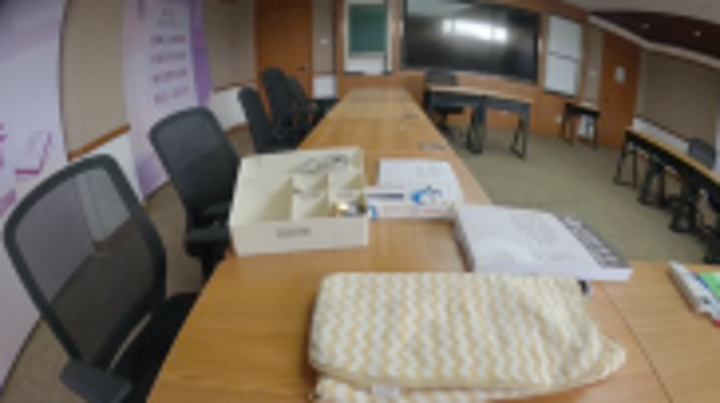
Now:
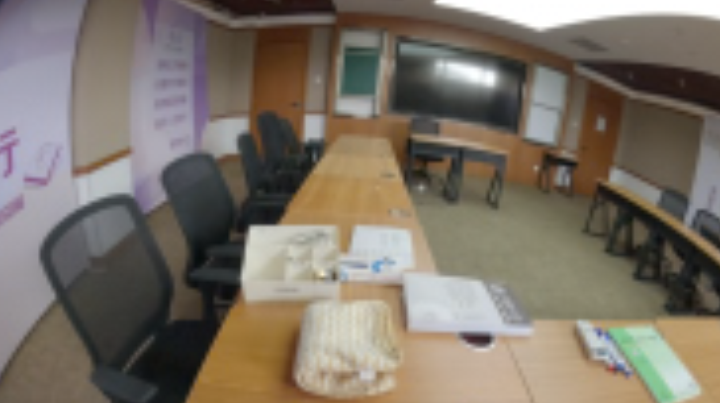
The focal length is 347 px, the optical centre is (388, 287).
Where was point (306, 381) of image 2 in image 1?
[326, 369]
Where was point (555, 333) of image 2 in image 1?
[651, 279]
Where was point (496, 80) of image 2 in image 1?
[508, 34]
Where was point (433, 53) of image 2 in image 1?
[441, 7]
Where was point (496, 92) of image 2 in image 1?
[509, 46]
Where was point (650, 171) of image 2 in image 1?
[674, 123]
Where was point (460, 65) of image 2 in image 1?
[470, 19]
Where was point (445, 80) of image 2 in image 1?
[455, 35]
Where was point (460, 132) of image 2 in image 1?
[478, 83]
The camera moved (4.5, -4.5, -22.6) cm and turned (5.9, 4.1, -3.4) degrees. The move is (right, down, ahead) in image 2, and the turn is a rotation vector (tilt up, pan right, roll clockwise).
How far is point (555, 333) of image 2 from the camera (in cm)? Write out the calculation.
Match in image 1: (651, 279)
Lens distortion: too large to triangulate
Estimated depth ~ 74.4 cm
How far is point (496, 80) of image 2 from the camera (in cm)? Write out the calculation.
Match in image 1: (508, 34)
Lens distortion: too large to triangulate
Estimated depth ~ 489.1 cm
